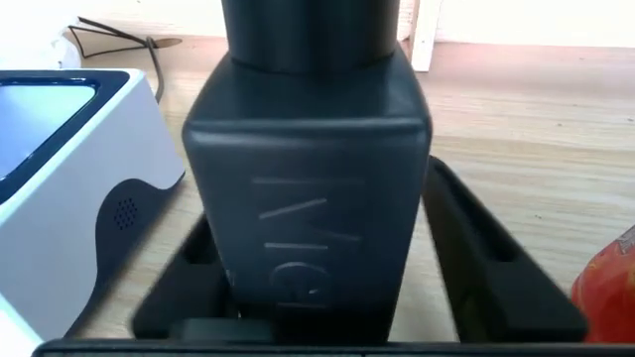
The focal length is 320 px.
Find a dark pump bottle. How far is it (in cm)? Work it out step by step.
Pixel: (308, 129)
Edge pixels: (192, 171), (424, 171)
Size in the image = 424 - 192 = 232 px
Real size ≈ 3.9 cm
Distance from the camera = focal length * real size / size in the image = 320 * 3.9 / 232 = 5.4 cm
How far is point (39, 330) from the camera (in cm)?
10.7
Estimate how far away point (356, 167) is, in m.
0.052
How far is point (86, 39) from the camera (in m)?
0.445
